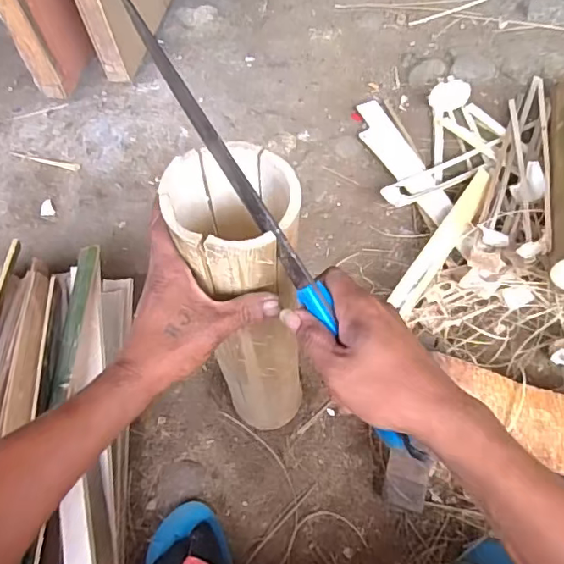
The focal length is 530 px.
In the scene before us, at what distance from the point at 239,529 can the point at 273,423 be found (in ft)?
0.460

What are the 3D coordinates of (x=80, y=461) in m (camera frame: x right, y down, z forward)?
(-0.124, 0.110, 0.330)

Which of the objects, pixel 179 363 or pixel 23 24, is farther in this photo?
pixel 23 24

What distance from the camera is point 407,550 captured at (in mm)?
704

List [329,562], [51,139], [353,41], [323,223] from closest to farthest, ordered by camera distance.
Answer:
1. [329,562]
2. [323,223]
3. [51,139]
4. [353,41]

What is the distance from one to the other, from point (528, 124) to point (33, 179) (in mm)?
1007

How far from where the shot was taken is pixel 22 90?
3.950 feet

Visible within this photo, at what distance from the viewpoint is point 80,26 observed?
106.8cm

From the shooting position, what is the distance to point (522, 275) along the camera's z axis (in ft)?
2.796

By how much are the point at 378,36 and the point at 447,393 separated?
116.3 centimetres

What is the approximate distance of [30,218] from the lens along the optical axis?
3.316ft

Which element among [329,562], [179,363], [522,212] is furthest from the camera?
[522,212]

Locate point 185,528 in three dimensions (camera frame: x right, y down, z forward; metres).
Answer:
(-0.126, 0.316, 0.702)

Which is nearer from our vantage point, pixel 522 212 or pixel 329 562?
pixel 329 562

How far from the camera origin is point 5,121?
1127mm

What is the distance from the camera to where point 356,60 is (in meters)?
1.223

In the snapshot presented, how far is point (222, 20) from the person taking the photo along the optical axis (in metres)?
1.292

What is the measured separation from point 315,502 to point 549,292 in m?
0.466

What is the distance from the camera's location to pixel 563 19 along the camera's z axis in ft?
3.936

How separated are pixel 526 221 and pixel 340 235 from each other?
312 millimetres

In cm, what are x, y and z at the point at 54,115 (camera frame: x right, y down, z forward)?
(-50.5, -37.0, 113.6)

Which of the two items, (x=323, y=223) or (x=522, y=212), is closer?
(x=522, y=212)

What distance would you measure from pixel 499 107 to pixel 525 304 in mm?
492
